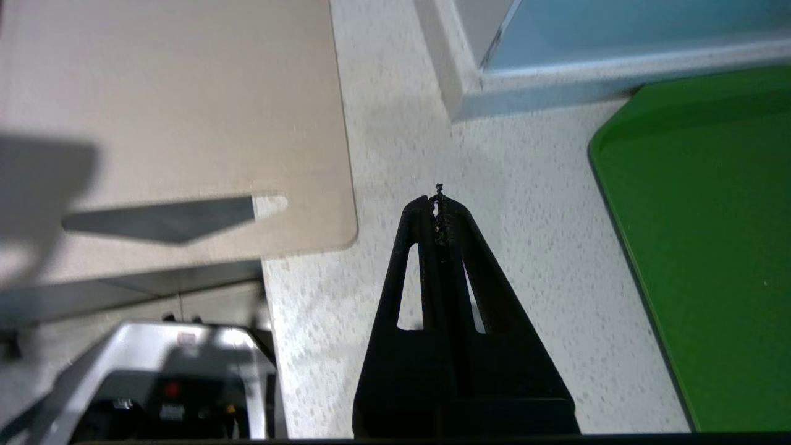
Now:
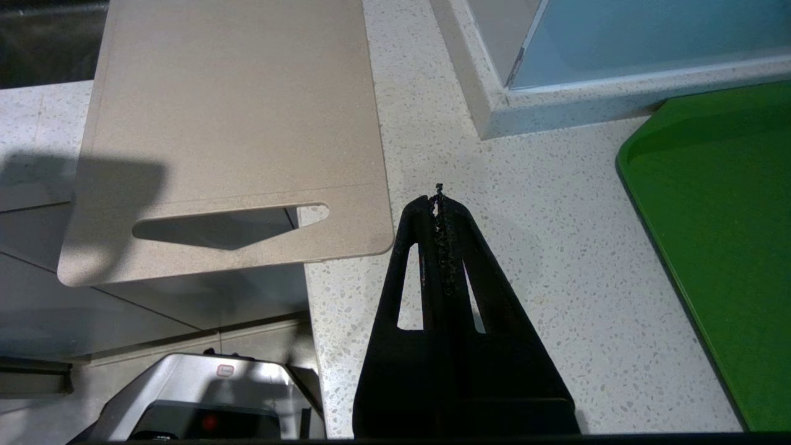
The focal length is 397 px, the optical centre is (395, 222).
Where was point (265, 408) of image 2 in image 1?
[229, 374]
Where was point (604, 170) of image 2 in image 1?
[575, 158]
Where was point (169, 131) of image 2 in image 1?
[99, 106]
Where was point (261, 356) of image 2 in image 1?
[224, 320]
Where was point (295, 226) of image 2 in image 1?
[251, 217]
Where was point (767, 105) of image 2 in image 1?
[737, 96]
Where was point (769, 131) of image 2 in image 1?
[735, 120]
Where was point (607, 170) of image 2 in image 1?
[579, 158]
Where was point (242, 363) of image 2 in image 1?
[204, 331]
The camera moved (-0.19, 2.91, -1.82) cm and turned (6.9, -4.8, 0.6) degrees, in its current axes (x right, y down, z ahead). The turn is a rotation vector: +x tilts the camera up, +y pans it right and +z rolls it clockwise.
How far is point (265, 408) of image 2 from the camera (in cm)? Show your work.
Same point in image 1: (229, 374)
Lens distortion: small
With the camera's turn undone = (229, 374) rotated by (-6.9, 4.8, -0.6) degrees = (261, 427)
Shift in y = 427 − 408 = 19 px
Pixels from centre = 427 − 222 = 205 px
Depth = (focal length × move down − pixels from centre × move ahead) ÷ shift = (397 × 2.91 − 205 × (-1.82)) ÷ 19 = (1155.27 − (-373.1)) ÷ 19 = 1528.37 ÷ 19 = 80.4 cm
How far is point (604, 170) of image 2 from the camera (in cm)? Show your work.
Same point in image 1: (575, 158)
Lens distortion: small
With the camera's turn undone = (575, 158) rotated by (-6.9, 4.8, -0.6) degrees = (614, 203)
Shift in y = 203 − 170 = 33 px
Pixels from centre = 203 − 222 = -19 px
Depth = (focal length × move down − pixels from centre × move ahead) ÷ shift = (397 × 2.91 − (-19) × (-1.82)) ÷ 33 = (1155.27 − 34.58) ÷ 33 = 1120.69 ÷ 33 = 34.0 cm
